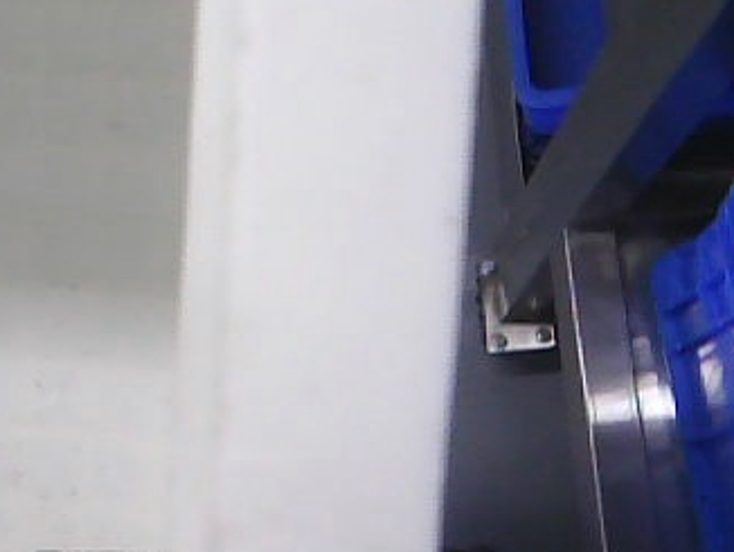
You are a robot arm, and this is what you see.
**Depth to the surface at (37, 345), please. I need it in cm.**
29.0cm

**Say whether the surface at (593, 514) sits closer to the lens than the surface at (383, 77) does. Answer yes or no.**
no

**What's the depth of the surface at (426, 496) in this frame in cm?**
7.8cm

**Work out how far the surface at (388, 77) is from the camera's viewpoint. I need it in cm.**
8.0cm

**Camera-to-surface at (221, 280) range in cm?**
7.8cm

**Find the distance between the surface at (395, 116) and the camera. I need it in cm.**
8.0cm

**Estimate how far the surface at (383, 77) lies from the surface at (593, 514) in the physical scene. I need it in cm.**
78.0cm

